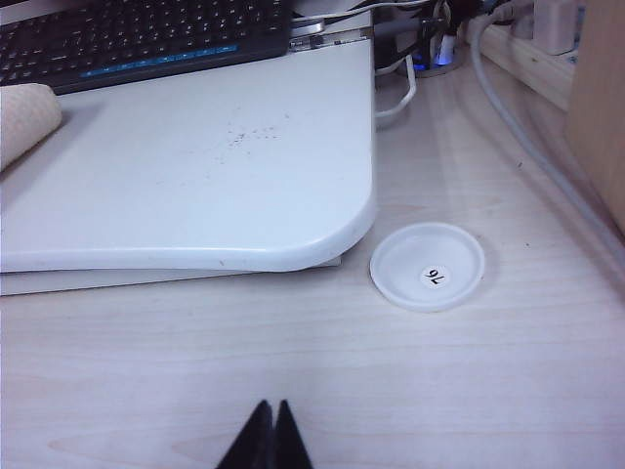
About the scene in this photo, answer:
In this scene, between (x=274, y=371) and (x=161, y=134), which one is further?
(x=161, y=134)

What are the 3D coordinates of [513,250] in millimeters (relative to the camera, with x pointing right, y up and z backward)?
(120, -11, -274)

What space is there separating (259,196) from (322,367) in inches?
4.24

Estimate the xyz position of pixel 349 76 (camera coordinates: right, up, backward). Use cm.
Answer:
(2.6, 12.9, -36.6)

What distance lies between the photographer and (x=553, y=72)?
360 millimetres

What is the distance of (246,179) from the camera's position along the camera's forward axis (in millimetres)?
289

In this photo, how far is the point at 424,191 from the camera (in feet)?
1.085

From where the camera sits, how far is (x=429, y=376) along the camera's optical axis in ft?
0.743

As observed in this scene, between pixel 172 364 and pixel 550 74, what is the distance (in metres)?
0.358

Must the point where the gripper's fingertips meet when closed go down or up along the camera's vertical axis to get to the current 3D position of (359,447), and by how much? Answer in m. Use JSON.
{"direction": "down", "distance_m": 0.063}

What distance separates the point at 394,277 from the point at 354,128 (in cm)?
10.7

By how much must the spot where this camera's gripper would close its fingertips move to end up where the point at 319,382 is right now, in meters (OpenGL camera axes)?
(0.010, -0.042, -0.141)

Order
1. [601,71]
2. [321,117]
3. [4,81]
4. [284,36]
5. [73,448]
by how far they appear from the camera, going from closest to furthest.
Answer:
[73,448] < [601,71] < [321,117] < [284,36] < [4,81]

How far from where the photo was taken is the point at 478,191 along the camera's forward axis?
31.8 cm

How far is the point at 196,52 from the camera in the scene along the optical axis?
0.444 m

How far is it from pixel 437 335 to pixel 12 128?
0.371m

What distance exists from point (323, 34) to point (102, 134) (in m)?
0.226

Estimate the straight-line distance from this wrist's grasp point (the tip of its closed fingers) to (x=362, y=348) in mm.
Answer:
156

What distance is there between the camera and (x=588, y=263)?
0.841 ft

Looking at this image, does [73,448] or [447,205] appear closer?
[73,448]

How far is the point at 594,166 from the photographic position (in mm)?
293

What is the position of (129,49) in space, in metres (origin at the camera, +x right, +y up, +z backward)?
(-0.200, 0.195, -0.474)

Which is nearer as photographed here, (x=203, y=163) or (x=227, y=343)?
(x=227, y=343)

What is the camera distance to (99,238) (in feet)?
0.906

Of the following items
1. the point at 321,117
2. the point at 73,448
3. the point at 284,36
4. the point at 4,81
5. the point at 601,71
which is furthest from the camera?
the point at 4,81

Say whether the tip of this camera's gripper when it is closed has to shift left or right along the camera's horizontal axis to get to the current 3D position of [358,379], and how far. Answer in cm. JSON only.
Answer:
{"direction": "right", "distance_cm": 3.0}

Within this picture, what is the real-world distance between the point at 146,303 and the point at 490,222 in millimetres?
238
